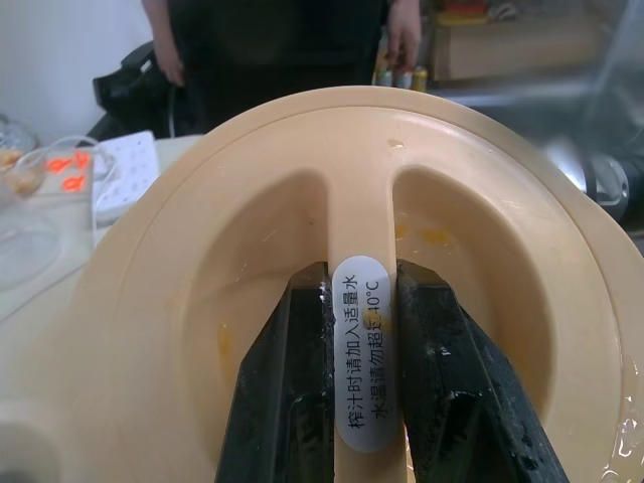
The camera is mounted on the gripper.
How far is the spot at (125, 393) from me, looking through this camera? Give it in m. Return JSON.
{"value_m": 0.088}

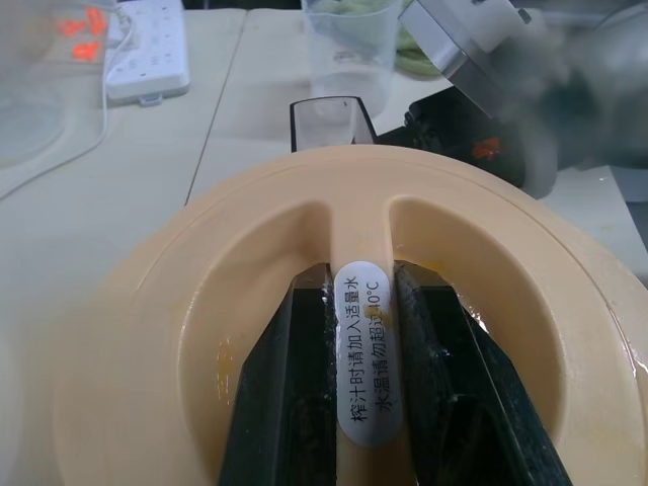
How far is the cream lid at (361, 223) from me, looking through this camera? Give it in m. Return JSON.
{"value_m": 0.102}

